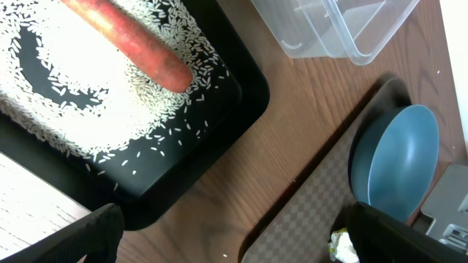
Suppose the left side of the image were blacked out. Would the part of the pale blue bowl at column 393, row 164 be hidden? No.
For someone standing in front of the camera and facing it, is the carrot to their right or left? Right.
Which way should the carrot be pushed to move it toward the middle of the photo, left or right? Right.
